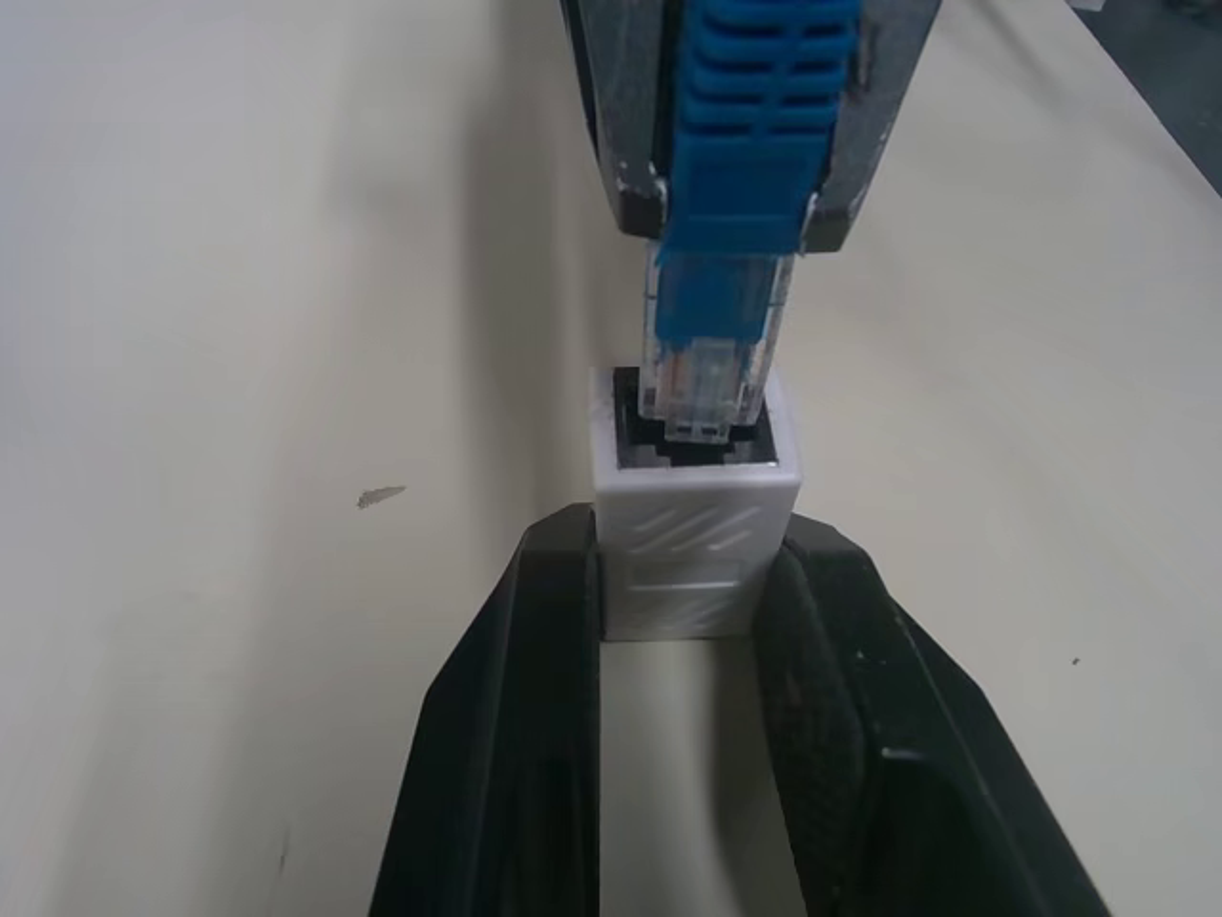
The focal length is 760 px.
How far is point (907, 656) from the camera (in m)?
0.07
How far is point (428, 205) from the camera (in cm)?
15.0
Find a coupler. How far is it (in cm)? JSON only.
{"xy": [697, 520], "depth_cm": 7.8}
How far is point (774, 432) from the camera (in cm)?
7.7
